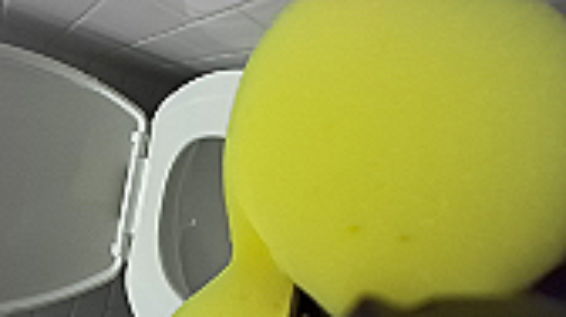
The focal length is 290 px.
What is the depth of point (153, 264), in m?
0.455
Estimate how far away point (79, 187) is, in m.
0.476
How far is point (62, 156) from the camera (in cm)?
46.8
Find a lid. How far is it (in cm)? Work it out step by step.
Location: (69, 123)
Edge pixels: (72, 69), (72, 291)
Span in the image = 291 − 69 = 222 px
True span ≈ 35.1 cm
Distance from the camera = focal length × true span / span in the image = 290 × 35.1 / 222 = 45.9 cm
